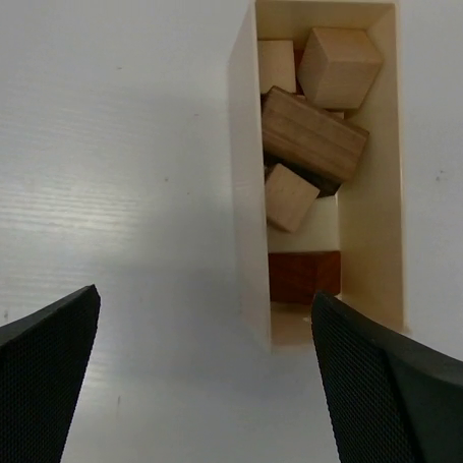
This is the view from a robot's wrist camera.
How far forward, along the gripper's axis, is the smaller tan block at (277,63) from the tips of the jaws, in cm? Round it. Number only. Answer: 13
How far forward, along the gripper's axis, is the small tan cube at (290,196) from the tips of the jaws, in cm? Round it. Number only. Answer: 8
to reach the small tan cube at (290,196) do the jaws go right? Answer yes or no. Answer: yes
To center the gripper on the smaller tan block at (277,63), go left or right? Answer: right
